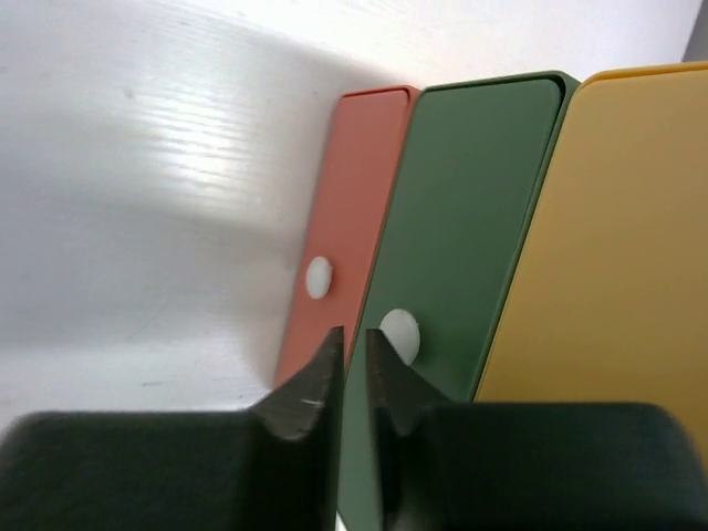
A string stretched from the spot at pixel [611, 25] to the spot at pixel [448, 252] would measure 29.7 cm.
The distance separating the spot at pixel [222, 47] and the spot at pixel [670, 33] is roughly 37.2 cm.
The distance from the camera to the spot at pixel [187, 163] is 21.2 cm.
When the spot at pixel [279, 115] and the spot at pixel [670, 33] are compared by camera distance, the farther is the spot at pixel [670, 33].
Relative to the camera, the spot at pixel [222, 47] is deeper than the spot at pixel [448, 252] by 5.6 cm.
